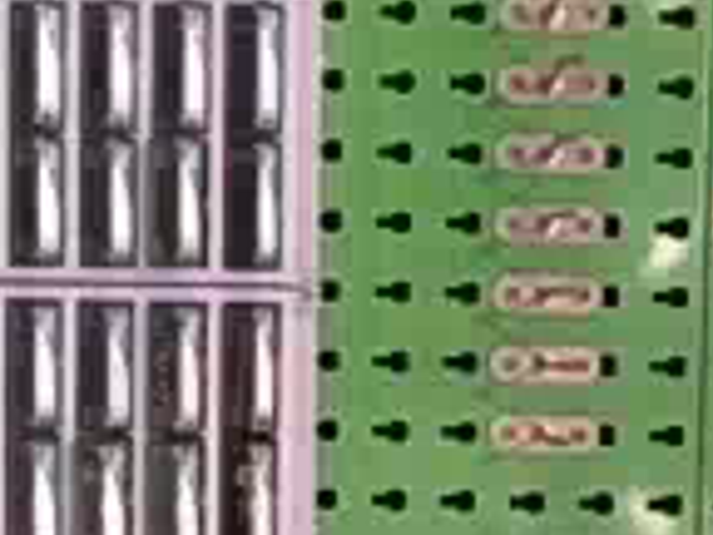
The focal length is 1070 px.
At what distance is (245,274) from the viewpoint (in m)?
0.62

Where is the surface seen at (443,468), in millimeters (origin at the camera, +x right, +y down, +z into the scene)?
(63, 144, 756)

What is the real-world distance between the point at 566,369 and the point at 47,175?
14.58 inches

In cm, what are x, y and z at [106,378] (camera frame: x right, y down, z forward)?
(-14.3, 6.5, 62.3)

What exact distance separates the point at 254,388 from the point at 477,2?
1.123ft

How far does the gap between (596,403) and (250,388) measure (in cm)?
27.1

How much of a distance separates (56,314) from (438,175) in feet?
0.95

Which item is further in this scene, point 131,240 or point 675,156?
point 675,156

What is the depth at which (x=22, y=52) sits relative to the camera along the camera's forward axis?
0.64 m

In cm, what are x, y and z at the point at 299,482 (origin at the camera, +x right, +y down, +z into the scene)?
(-3.7, 14.3, 69.9)

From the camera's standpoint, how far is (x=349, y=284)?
0.77 m

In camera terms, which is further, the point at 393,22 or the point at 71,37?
the point at 393,22

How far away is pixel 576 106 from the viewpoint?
0.77 m

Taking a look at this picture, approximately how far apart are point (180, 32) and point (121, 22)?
34 millimetres

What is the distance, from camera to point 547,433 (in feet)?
2.47

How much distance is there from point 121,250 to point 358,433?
0.23 metres

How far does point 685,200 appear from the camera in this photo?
76.1 cm

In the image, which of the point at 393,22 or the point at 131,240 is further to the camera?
the point at 393,22

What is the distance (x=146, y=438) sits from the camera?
0.61 meters

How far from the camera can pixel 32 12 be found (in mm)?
645

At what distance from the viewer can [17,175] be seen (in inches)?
25.04
